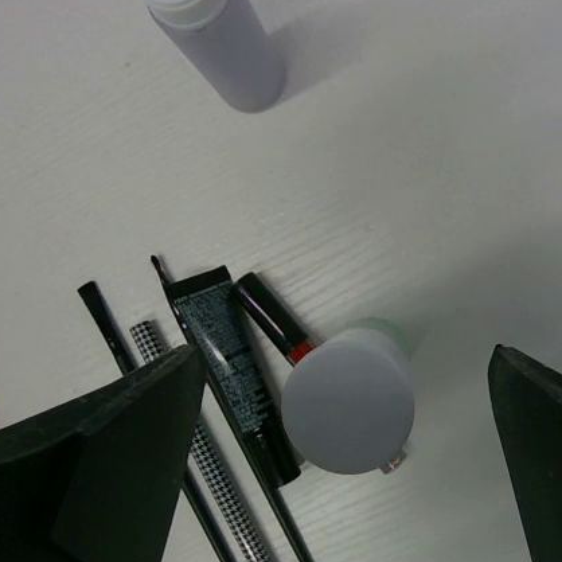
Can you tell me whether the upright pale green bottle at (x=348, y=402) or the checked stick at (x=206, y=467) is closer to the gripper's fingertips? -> the upright pale green bottle
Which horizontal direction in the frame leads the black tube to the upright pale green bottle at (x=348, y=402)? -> right
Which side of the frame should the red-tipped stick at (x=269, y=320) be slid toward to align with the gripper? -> right
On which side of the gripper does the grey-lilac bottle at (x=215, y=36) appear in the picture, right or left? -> left
